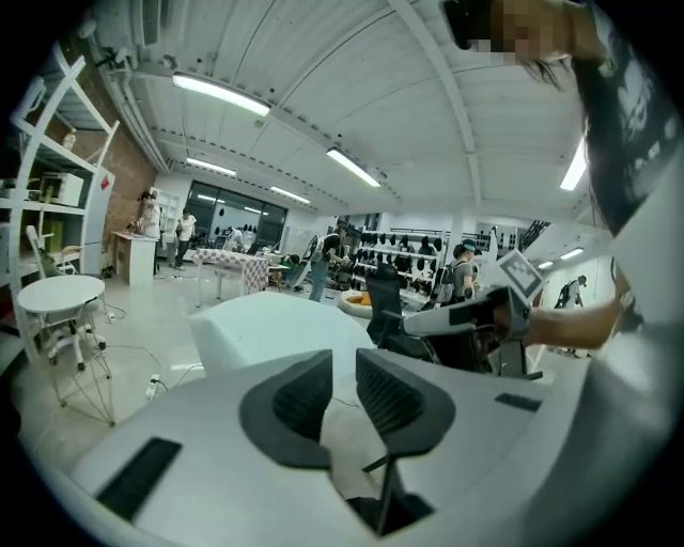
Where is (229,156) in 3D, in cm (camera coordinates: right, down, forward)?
(-250.6, -257.0, 268.3)

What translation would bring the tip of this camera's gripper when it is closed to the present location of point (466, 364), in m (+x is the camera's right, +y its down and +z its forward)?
(0.145, 0.061, 0.043)

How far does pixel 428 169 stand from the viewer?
235.4cm

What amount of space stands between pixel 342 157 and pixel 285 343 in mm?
2545

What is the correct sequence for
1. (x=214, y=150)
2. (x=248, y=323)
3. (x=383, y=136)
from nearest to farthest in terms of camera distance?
1. (x=248, y=323)
2. (x=383, y=136)
3. (x=214, y=150)

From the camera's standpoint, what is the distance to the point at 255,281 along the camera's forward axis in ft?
6.604

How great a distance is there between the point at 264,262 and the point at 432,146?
9.749 feet

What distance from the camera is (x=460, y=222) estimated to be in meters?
2.924

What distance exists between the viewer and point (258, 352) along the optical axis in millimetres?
393

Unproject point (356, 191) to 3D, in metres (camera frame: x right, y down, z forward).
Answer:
(0.385, -2.170, 4.077)

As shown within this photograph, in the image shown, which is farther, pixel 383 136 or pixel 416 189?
pixel 416 189

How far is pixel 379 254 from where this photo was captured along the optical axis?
3.648m

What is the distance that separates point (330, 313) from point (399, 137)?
2523 millimetres

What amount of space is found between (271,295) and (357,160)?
294.3 centimetres

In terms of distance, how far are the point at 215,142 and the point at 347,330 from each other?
4.311 metres

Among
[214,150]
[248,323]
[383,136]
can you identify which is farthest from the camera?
[214,150]

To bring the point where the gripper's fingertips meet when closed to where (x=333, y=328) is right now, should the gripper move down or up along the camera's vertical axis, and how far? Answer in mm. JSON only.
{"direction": "down", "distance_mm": 191}

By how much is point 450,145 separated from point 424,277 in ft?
7.319

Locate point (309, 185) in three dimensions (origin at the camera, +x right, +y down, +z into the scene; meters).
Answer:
(-0.940, -2.494, 4.258)

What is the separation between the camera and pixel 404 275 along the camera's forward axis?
3160 mm

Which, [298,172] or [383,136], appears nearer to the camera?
[383,136]

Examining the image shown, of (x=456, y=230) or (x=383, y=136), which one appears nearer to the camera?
(x=383, y=136)

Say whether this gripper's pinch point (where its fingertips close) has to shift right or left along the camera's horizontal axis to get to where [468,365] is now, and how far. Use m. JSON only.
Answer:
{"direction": "right", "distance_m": 0.147}

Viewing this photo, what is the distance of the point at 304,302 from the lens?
2.969ft

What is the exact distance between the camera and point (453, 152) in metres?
1.732

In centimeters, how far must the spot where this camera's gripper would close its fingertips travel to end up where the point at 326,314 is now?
72.8

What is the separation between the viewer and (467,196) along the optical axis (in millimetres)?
2674
